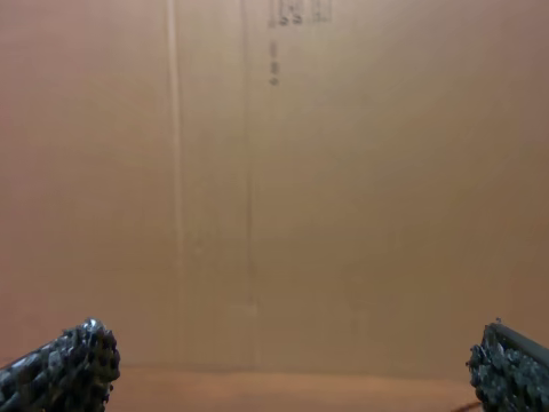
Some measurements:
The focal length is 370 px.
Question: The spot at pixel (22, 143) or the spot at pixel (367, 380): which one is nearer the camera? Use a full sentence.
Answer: The spot at pixel (22, 143) and the spot at pixel (367, 380) differ in depth, and the closer of them is the spot at pixel (367, 380).

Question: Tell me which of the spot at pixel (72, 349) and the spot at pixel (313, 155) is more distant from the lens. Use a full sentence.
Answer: Of the spot at pixel (72, 349) and the spot at pixel (313, 155), the camera is farther from the spot at pixel (313, 155).

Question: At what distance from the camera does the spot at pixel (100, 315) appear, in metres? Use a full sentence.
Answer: The picture puts the spot at pixel (100, 315) at a depth of 0.74 metres.

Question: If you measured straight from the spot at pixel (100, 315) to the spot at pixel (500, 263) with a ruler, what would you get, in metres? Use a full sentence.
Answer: A straight line from the spot at pixel (100, 315) to the spot at pixel (500, 263) would be 0.74 metres long.

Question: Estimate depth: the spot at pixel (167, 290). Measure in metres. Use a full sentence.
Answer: In camera coordinates, the spot at pixel (167, 290) has a depth of 0.71 metres.

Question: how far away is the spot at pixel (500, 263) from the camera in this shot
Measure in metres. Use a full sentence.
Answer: Looking through the camera, the spot at pixel (500, 263) is about 0.58 metres away.

